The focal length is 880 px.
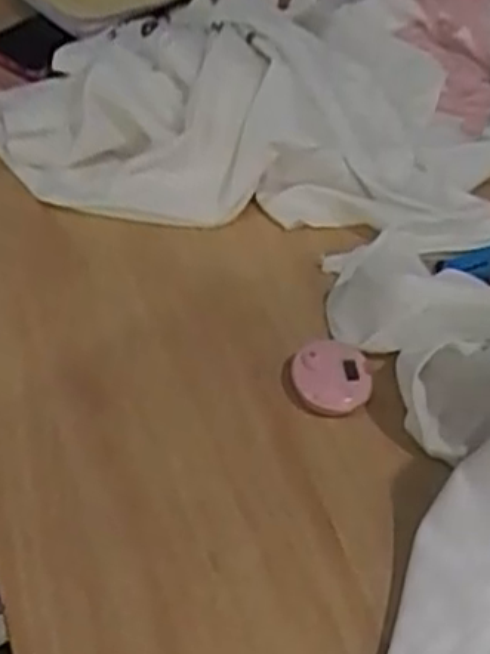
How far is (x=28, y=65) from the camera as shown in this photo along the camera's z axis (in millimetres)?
853

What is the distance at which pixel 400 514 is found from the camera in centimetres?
48.9

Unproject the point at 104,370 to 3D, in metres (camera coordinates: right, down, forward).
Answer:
(-0.090, 0.030, 0.585)

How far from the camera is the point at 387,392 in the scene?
22.48 inches

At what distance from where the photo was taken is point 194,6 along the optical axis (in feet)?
2.97

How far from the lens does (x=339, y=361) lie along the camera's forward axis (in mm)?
569

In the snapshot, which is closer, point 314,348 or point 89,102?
point 314,348

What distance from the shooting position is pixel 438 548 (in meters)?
0.45

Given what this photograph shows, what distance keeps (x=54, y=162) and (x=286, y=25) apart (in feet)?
0.70

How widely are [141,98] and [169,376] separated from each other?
25.4 centimetres

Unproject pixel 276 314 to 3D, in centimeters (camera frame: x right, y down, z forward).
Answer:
(2.2, -0.7, 62.3)

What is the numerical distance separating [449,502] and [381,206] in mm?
290

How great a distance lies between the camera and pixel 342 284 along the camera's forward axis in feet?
2.07

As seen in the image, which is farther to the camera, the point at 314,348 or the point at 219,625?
the point at 314,348

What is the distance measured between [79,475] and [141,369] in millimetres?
94

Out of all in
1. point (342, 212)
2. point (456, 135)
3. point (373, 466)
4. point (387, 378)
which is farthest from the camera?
point (456, 135)

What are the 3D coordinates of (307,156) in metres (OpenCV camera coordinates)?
(0.049, -0.127, 0.704)

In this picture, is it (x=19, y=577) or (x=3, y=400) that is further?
(x=3, y=400)

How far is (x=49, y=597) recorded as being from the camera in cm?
46.3

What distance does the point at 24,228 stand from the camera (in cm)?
70.5

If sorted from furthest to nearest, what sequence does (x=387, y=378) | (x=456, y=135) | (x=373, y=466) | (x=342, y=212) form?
(x=456, y=135) → (x=342, y=212) → (x=387, y=378) → (x=373, y=466)

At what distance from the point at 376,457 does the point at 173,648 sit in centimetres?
17.0

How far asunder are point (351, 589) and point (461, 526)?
6.9cm
